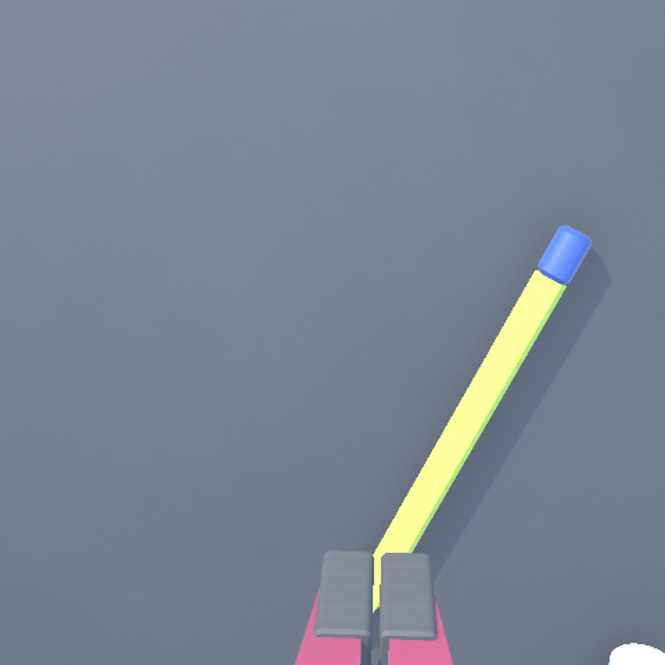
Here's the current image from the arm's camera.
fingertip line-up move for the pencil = Right by 2.2cm, then up by 1.6cm
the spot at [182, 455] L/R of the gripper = Left
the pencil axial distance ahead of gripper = 4.6cm
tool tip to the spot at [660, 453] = 8.1cm
